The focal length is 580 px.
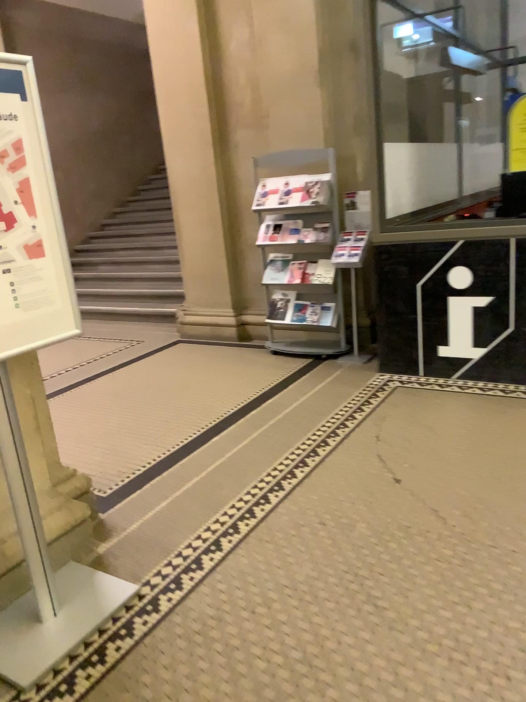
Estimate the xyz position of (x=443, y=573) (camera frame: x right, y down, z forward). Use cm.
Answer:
(64, 80, 203)

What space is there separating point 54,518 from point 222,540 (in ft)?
2.16

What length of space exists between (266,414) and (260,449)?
19.9 inches

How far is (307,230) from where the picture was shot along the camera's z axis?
452 centimetres

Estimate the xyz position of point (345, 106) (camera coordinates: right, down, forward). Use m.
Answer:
(0.65, -1.83, 4.49)

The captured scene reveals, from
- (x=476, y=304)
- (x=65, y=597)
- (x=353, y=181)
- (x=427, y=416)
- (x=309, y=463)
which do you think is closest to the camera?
(x=65, y=597)

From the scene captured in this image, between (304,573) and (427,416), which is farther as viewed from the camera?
(427,416)

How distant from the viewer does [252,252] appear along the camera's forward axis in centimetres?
495

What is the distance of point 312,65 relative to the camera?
14.5 ft

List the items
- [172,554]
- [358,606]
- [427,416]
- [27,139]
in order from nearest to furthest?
[27,139] < [358,606] < [172,554] < [427,416]

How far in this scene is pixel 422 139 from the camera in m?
4.86

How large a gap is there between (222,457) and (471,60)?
343 centimetres

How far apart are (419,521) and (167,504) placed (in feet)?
3.69

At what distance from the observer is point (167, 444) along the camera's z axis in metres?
3.34

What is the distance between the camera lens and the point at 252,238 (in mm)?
4961

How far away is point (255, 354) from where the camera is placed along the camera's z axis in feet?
16.2

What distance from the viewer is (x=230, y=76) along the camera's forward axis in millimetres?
4969

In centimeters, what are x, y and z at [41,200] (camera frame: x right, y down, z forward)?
(-68, -44, 179)

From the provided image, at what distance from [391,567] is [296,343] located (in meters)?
2.88

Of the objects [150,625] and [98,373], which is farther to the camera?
[98,373]

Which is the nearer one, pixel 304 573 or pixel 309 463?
pixel 304 573

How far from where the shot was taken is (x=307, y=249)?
4492 millimetres

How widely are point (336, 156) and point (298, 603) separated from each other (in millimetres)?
3577
